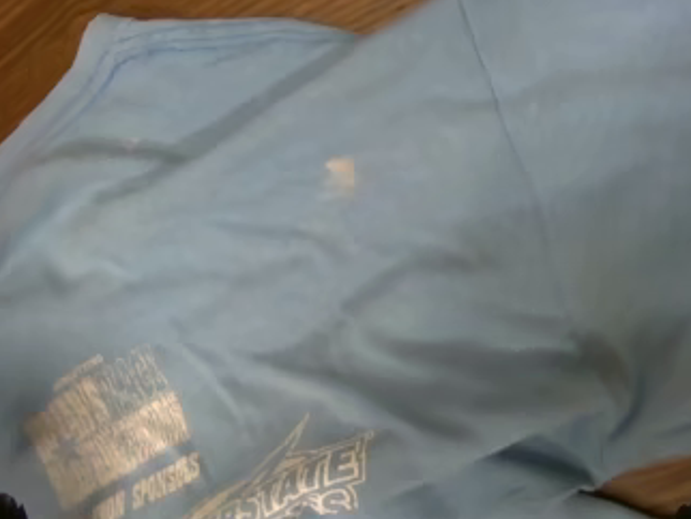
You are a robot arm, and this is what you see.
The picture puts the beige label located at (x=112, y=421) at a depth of 13.2 inches.
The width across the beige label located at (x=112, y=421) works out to 2.2 inches.
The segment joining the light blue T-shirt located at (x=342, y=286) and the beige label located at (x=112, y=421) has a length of 5.4 inches.
